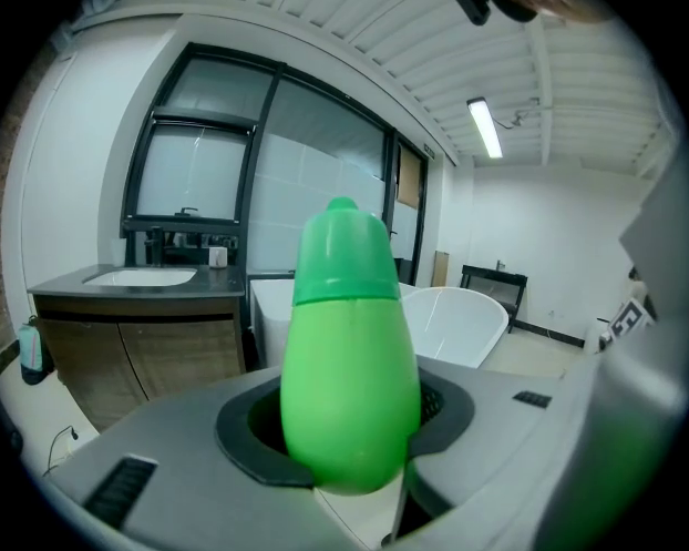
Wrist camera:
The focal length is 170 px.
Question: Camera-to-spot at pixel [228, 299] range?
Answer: Around 0.40 meters.

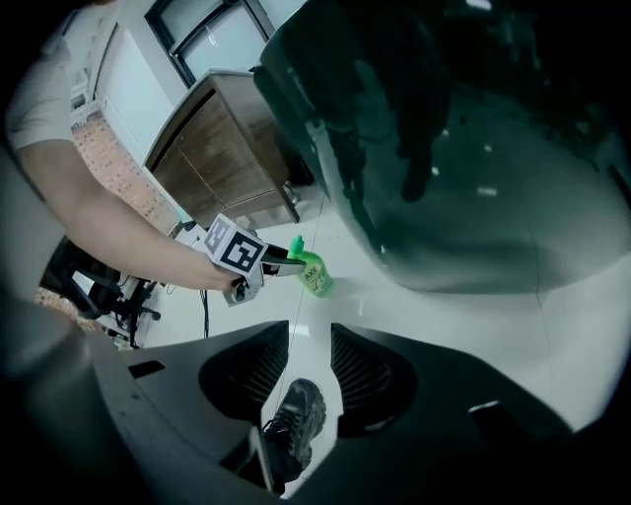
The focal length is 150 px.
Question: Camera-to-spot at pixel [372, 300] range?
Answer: Around 0.40 meters.

